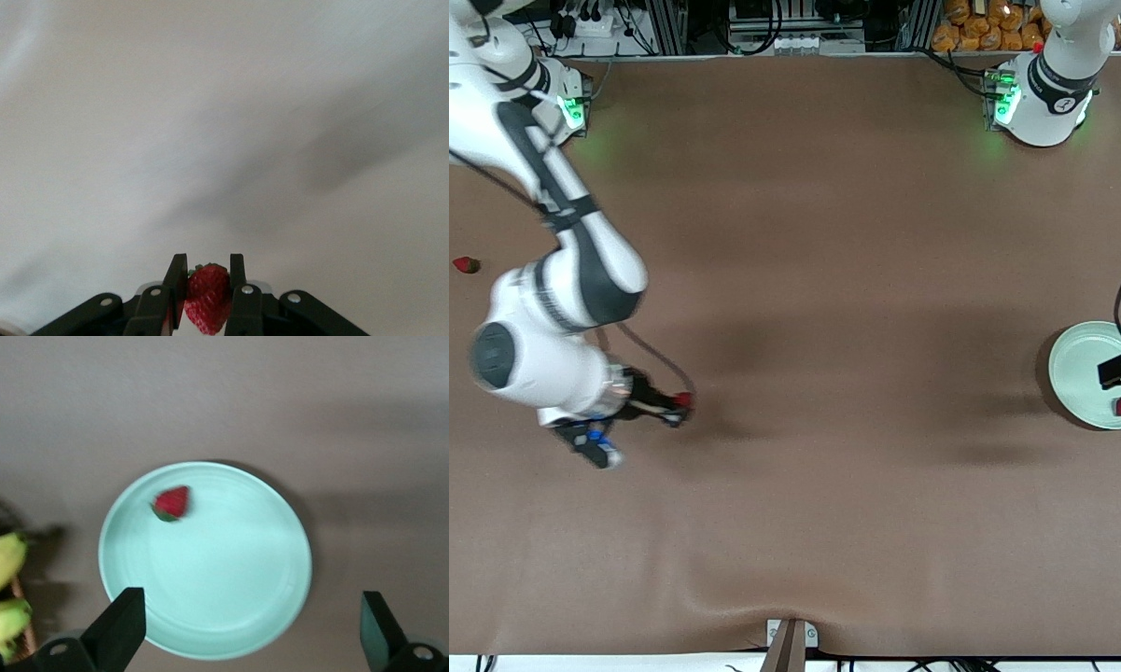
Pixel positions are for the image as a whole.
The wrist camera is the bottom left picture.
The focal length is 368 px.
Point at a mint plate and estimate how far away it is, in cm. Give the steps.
Position in the image: (255, 610)
Opposite edges: (134, 481), (277, 638)
Size in the image = sqrt((277 - 134)**2 + (638 - 481)**2) = 212 px
True size ~ 20.2 cm
Depth = focal length * true size / size in the image = 368 * 20.2 / 212 = 35.1 cm
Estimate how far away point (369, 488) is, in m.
0.352
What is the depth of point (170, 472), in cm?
33.4
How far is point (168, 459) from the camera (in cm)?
35.0
